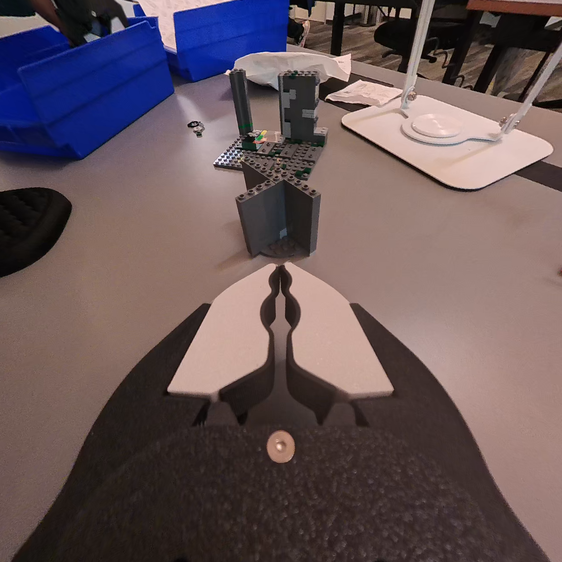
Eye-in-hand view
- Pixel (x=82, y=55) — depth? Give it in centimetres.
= 30.6
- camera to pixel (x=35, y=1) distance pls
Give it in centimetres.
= 33.8
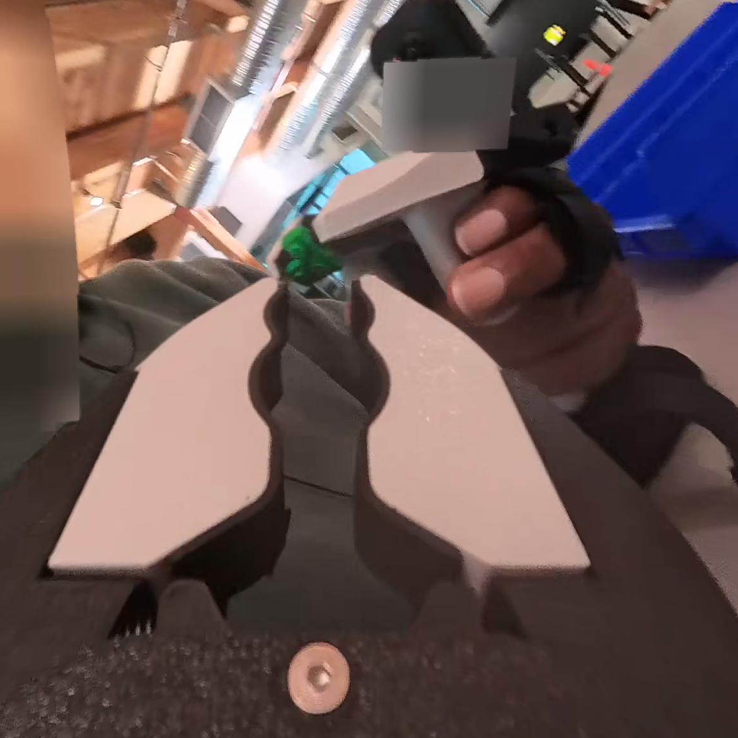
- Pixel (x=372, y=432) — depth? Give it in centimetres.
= 8.4
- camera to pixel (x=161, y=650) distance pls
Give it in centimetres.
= 5.3
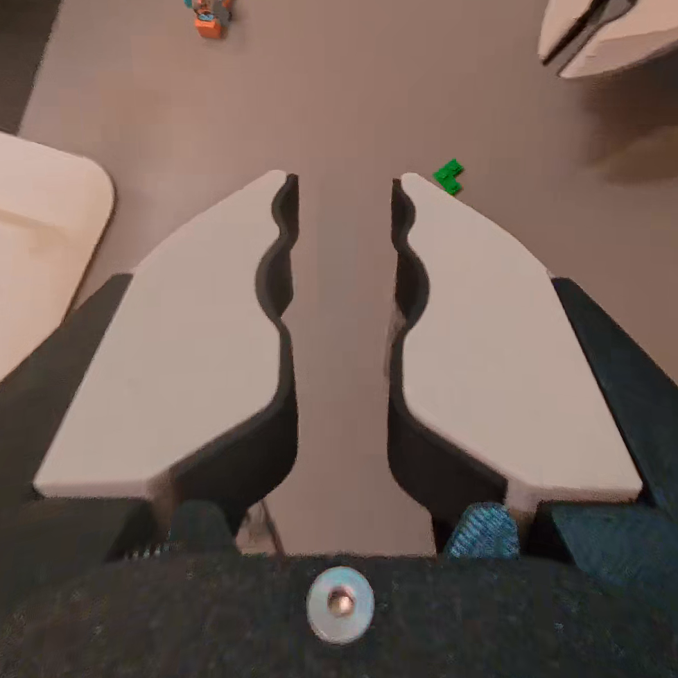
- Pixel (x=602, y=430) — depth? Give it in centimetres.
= 7.3
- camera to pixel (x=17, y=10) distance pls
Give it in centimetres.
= 33.7
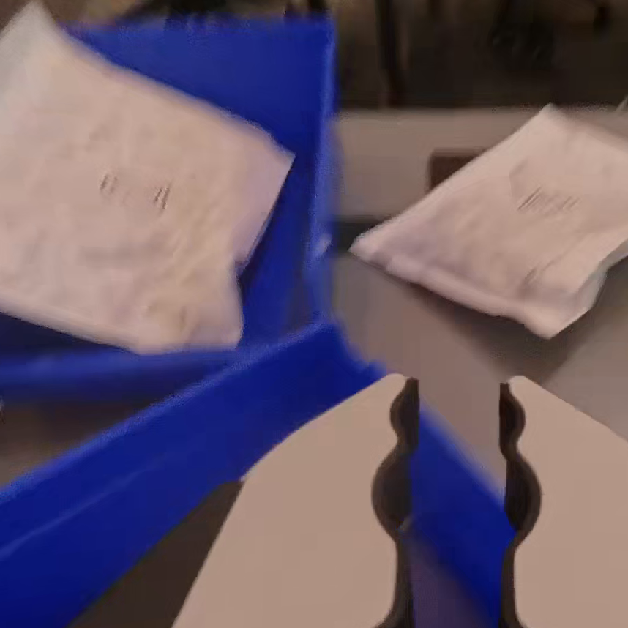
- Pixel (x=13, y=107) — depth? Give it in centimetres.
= 47.1
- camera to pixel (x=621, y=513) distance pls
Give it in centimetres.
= 7.5
